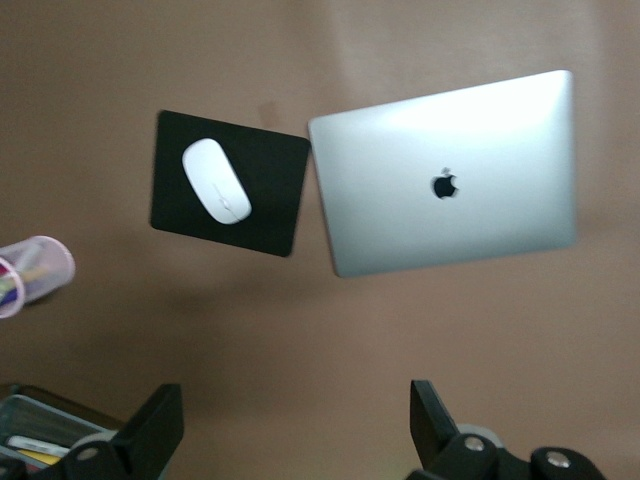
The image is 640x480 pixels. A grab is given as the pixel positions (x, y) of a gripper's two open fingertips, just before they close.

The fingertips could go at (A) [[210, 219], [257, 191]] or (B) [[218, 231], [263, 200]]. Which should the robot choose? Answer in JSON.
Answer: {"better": "A", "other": "slips"}

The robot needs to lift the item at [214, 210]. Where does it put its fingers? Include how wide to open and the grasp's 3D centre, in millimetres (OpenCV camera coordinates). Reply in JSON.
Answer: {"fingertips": [[192, 192], [239, 155]], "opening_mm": 82, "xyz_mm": [-141, -92, 507]}

